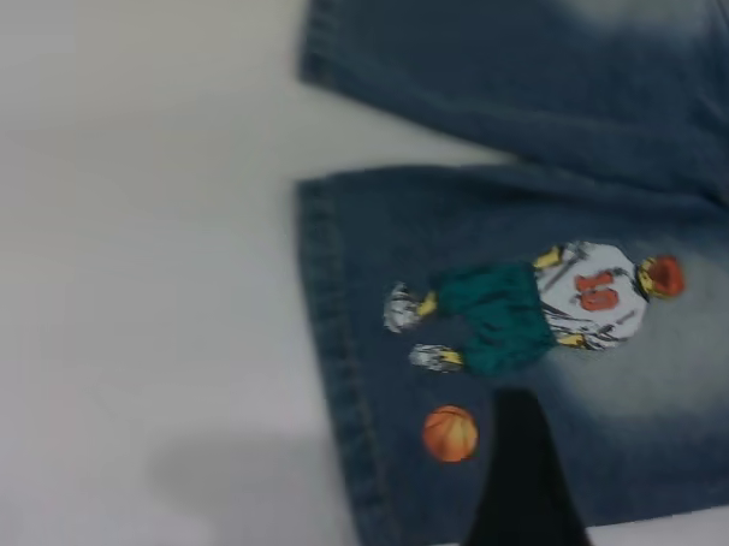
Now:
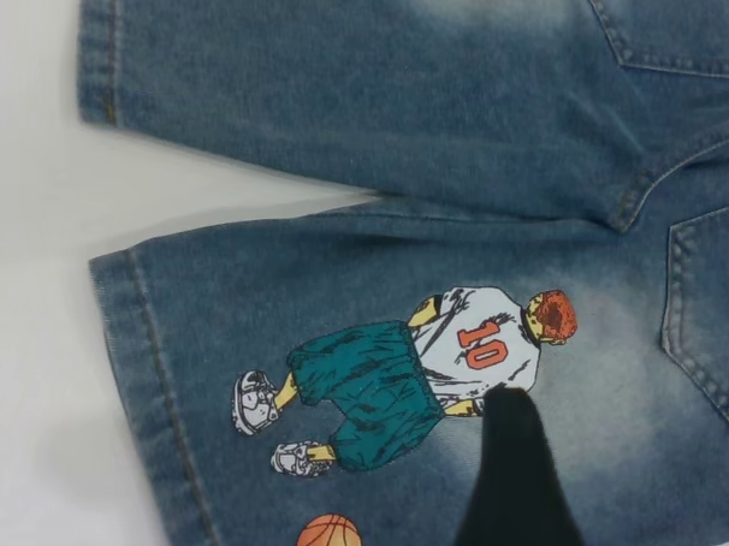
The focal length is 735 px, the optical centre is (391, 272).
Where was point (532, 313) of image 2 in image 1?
[644, 270]
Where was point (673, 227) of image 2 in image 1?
out of view
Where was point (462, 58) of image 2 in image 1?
[607, 57]
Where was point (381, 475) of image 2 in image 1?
[498, 382]
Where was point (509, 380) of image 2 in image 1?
[617, 324]
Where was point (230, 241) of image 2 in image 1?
[398, 181]
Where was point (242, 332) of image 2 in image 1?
[399, 253]
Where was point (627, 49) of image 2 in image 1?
out of view
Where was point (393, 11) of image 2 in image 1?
[552, 16]
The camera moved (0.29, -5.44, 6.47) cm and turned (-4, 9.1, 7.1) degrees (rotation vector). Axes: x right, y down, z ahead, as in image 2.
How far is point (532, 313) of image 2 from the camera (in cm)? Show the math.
Match in image 1: (644, 270)
Lens distortion: small
With the camera's turn undone = (644, 270) rotated by (4, -9.1, -7.1) degrees = (515, 197)
Shift in y = 197 - 313 = -116 px
Pixels from centre = 197 - 272 = -75 px
Depth = (focal length * move down - pixels from centre * move ahead) / shift = (735 * (-5.44) - (-75) * 6.47) / (-116) = (-3998.4 - (-485.25)) / (-116) = -3513.15 / (-116) = 30.3 cm
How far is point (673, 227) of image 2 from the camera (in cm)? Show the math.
Match in image 1: out of view, so can't triangulate
Depth ≈ 32.5 cm
